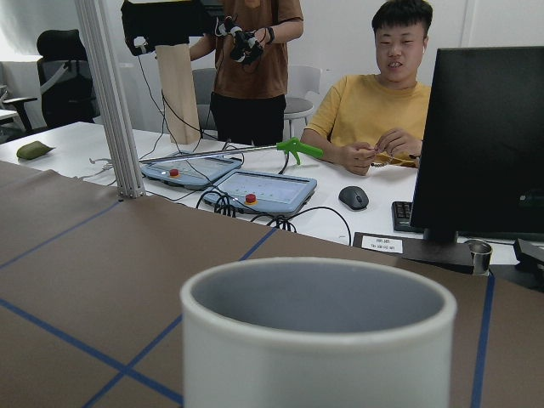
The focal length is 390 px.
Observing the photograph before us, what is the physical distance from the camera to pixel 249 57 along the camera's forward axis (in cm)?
161.1

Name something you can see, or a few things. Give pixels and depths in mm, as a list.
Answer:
- monitor (484,144): 635 mm

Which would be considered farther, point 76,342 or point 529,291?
point 529,291

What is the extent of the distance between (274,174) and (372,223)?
0.367 metres

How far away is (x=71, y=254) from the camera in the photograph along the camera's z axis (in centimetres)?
76.2

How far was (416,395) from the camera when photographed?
0.333ft

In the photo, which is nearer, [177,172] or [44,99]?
[177,172]

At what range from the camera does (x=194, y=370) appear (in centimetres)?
11.1

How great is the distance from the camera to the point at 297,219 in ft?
3.455

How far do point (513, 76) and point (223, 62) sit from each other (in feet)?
5.007

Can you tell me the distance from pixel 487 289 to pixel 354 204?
50.0cm

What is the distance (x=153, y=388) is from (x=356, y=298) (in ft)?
1.386

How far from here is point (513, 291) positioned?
61.2 cm

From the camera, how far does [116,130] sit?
890 millimetres

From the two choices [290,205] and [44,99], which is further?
[44,99]

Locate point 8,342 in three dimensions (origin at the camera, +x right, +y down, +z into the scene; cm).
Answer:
(-38.0, 20.2, 56.2)

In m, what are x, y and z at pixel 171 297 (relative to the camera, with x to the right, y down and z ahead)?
(-0.166, 0.154, 0.640)

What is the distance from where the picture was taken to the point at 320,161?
4.692 ft
